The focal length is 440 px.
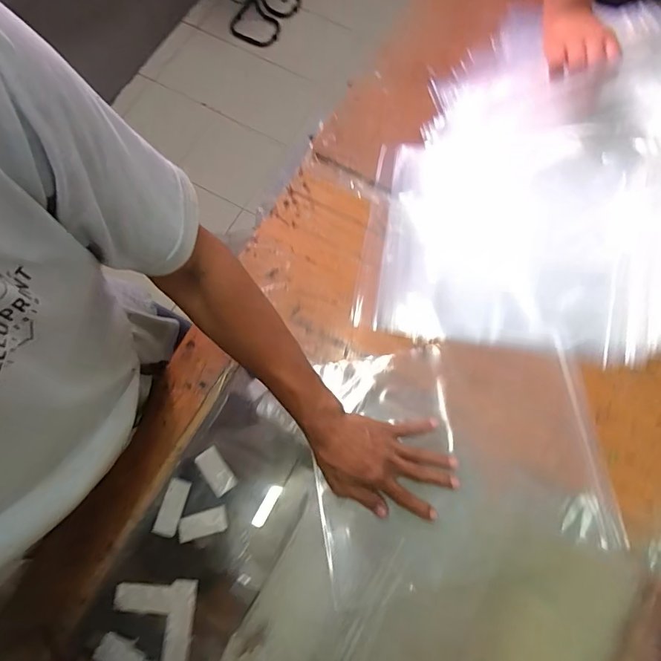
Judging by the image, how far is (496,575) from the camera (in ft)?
1.693

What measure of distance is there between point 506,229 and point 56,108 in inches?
22.09

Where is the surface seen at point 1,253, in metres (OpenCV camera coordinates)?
(-0.182, -0.043, 0.242)

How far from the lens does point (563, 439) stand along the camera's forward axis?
0.552 meters

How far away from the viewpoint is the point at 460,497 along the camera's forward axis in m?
0.546

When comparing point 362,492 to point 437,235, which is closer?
point 362,492

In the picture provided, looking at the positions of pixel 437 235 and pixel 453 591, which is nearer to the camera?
pixel 453 591

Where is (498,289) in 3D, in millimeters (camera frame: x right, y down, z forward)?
(240, -59, 624)

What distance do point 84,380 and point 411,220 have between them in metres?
0.487

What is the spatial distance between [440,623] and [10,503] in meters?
0.458

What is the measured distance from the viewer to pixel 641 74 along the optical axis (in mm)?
577

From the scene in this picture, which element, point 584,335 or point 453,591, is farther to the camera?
point 584,335

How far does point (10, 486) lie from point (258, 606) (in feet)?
1.036

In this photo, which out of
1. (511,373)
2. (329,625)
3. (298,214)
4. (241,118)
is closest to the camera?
(329,625)

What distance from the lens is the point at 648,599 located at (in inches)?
19.98

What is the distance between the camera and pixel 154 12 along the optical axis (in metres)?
1.597

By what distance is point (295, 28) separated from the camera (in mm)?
1619

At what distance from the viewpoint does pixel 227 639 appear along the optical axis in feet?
1.618

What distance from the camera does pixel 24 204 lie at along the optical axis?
0.236 metres

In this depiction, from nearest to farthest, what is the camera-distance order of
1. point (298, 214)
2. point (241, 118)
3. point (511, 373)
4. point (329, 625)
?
1. point (329, 625)
2. point (511, 373)
3. point (298, 214)
4. point (241, 118)

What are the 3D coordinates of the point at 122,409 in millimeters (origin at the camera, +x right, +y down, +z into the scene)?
(-212, 80, 444)

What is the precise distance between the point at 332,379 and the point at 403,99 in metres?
0.456

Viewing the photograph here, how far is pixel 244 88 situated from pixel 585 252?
139.3 centimetres
